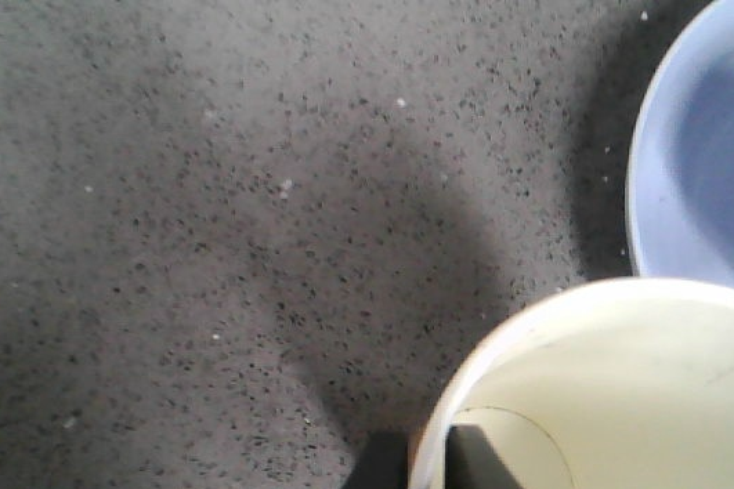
[request] If the photo were mistakenly rotated 180 degrees and then flipped top-to-bottom, which side of centre would the pale blue plate at column 729, row 86 be on, right or left?
[reply] Left.
[request] Measuring x from the photo's centre, increasing to the right, is the pale blue plate at column 729, row 86's horizontal error negative or positive?
[reply] Positive.
